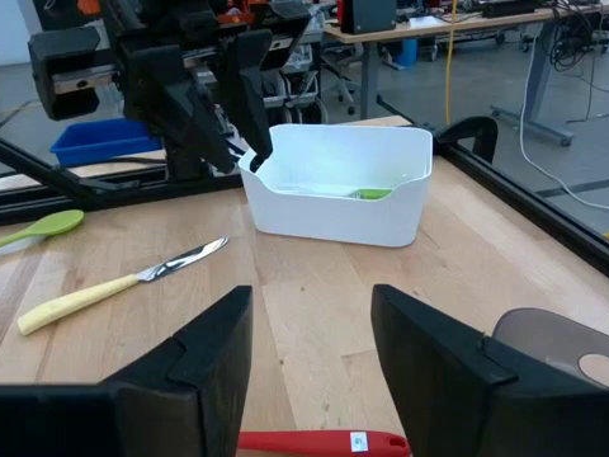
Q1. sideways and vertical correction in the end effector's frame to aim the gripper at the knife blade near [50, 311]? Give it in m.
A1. Left by 0.213 m, down by 0.144 m

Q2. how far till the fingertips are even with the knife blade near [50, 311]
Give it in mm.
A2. Approx. 226 mm

